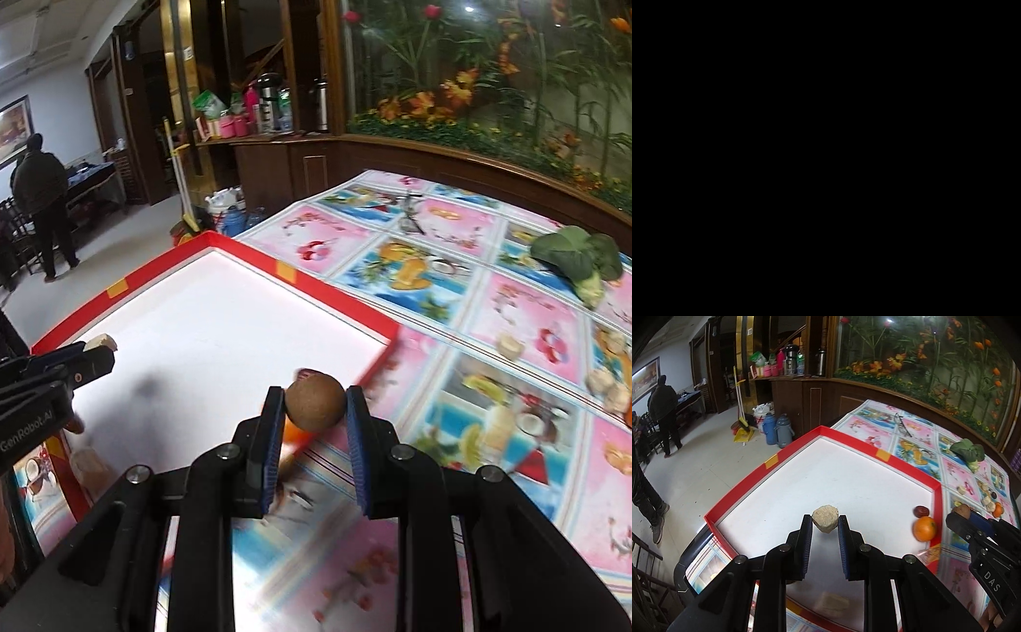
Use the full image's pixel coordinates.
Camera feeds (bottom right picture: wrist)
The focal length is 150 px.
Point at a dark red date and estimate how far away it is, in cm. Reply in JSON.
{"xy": [920, 511], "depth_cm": 17.7}
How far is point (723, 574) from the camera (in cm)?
4.8
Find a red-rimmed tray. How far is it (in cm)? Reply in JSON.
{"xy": [850, 442], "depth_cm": 26.5}
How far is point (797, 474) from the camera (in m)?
0.22
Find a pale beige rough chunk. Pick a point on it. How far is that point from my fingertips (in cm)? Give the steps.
Where the fingertips would meet: pixel (824, 520), depth ≈ 13.1 cm
Pale beige rough chunk: pixel (825, 519), depth ≈ 11.5 cm
Ahead = object depth - fingertip depth = 11.5 - 13.1 = -1.6 cm
Right of the fingertips ≈ 0.1 cm
Down from the fingertips ≈ -0.4 cm
Distance = √(ahead² + right² + down²) = √((-1.6)² + 0.1² + (-0.4)²) = 1.7 cm
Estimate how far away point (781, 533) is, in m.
0.16
